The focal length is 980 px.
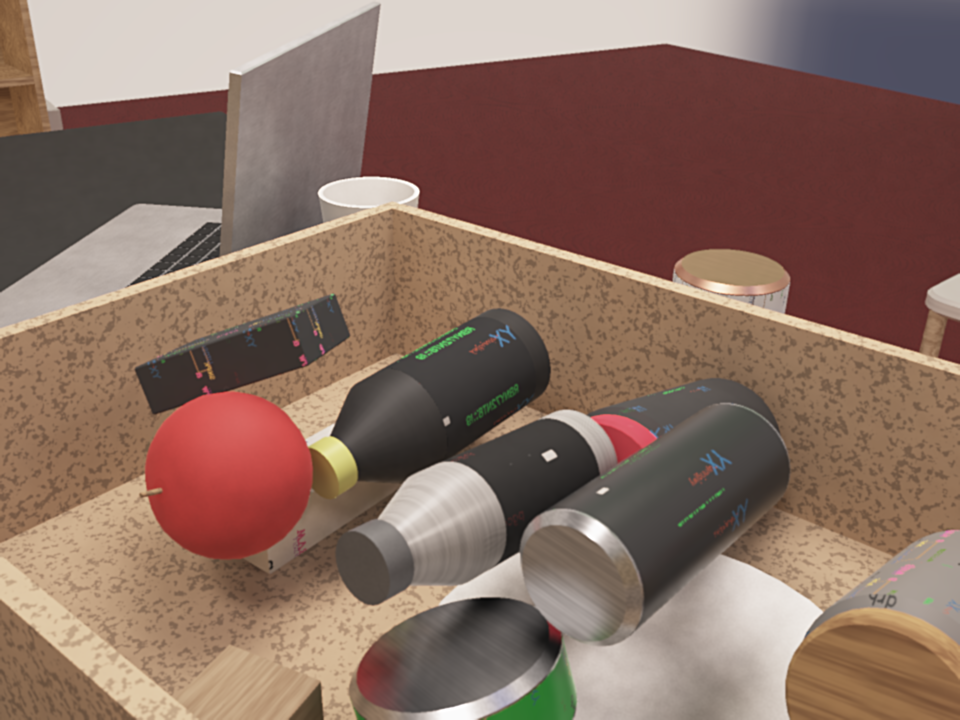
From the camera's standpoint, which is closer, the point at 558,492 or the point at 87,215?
the point at 558,492

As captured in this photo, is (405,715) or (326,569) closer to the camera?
(405,715)

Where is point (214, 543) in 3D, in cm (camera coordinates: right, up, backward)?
(-12.2, -8.4, -45.0)

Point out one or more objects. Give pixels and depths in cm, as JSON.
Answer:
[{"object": "bottle", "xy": [472, 508], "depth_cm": 38.6}, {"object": "box", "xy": [243, 354], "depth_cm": 47.3}]

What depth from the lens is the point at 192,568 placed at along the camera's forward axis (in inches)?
20.70

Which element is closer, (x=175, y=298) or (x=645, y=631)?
(x=645, y=631)

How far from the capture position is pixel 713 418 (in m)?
0.421

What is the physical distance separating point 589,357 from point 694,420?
0.709ft

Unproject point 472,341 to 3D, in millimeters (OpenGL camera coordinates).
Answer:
(-4, 11, -562)

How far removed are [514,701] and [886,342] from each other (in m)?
2.316

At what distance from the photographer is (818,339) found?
0.529m

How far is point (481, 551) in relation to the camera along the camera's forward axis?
0.388m

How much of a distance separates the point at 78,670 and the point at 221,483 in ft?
0.467

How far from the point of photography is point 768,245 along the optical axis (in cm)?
304.0

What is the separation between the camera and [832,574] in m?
0.530

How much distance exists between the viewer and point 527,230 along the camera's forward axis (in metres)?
3.130

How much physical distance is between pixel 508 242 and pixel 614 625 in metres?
0.351

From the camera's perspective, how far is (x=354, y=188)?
0.793 metres
